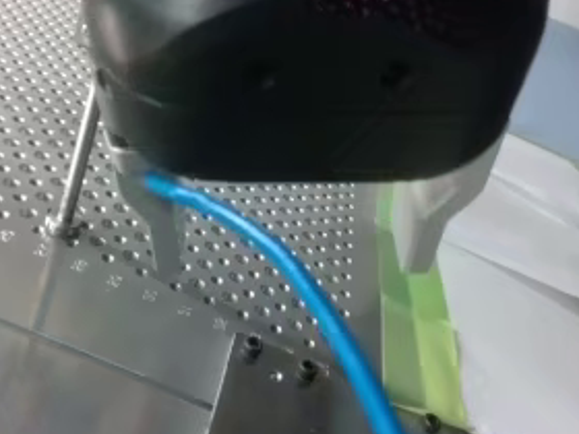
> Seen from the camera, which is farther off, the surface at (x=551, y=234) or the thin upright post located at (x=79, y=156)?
the surface at (x=551, y=234)
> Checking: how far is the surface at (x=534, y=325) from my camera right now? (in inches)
around 19 inches
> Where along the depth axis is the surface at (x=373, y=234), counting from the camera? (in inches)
around 19 inches
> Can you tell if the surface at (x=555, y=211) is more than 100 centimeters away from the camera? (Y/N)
N
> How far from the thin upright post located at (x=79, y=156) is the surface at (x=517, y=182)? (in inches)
around 24 inches
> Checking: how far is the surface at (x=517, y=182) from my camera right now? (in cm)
around 78 centimeters
